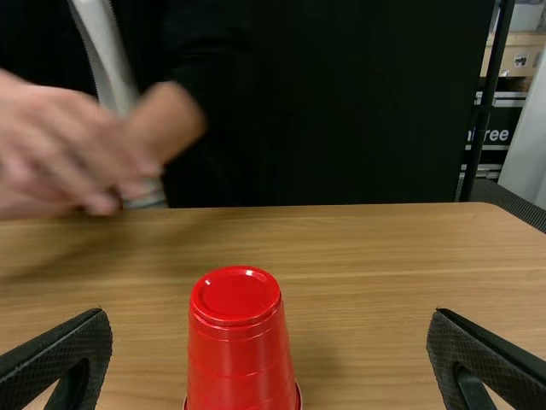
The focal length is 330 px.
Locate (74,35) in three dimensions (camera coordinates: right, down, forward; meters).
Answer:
(-0.317, -0.282, 0.539)

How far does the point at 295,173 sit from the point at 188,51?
1.306ft

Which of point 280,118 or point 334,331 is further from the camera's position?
point 280,118

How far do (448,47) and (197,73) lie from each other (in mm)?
598

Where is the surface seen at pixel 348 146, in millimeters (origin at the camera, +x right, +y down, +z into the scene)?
(195, -144, 797)

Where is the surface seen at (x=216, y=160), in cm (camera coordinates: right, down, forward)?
(-10.4, -9.4, 67.2)

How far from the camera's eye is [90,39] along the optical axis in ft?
1.742

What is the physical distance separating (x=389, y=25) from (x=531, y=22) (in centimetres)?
187.4

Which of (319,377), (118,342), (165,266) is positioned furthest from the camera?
(165,266)

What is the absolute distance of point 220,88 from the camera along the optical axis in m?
0.489

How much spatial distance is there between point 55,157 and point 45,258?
0.276 metres

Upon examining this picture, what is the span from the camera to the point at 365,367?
0.994ft

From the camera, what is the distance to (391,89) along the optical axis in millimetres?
758

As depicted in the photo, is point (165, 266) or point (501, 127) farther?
point (501, 127)

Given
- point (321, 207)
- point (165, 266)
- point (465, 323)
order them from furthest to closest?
point (321, 207)
point (165, 266)
point (465, 323)

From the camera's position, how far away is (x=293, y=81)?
0.723 m

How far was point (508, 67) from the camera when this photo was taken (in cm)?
190.9

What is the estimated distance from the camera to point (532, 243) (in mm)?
502

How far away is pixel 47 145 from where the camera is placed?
27.6 cm

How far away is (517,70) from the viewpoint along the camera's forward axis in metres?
1.908

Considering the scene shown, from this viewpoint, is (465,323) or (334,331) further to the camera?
(334,331)

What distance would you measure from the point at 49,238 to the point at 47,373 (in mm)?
559

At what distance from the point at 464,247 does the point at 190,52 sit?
19.69 inches
